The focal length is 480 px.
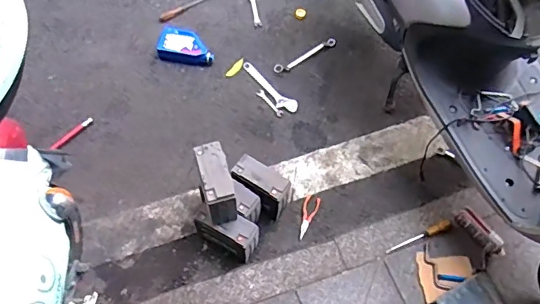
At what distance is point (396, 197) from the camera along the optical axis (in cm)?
158.9

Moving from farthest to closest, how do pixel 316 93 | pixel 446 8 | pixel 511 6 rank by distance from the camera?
pixel 316 93, pixel 511 6, pixel 446 8

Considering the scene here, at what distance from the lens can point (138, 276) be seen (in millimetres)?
1432

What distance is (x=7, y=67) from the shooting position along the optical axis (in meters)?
0.686

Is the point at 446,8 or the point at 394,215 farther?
the point at 394,215

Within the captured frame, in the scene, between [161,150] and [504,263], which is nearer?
[504,263]

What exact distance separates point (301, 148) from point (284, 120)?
12.6cm

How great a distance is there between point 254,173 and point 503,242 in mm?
795

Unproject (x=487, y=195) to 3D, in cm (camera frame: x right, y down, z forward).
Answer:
(59.8, 12.1, 130.1)

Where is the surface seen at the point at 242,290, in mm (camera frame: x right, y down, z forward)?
(-81, 403, 1394)

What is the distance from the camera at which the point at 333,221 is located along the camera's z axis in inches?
60.91

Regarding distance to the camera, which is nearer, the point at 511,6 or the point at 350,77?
the point at 511,6

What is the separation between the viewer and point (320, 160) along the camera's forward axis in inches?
64.71

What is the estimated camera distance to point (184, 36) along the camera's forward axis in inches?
72.77

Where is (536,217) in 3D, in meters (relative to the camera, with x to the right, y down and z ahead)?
(0.703, 0.173, 1.245)

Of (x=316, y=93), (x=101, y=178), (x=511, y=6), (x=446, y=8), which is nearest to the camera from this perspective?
(x=446, y=8)

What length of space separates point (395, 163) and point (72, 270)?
105.3cm

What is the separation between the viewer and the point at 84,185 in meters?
1.561

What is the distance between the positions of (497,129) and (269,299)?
82.2cm

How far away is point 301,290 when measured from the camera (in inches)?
55.80

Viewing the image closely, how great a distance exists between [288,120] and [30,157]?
0.908 metres

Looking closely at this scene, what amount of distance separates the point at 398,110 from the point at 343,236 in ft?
1.840

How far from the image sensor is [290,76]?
5.937 ft
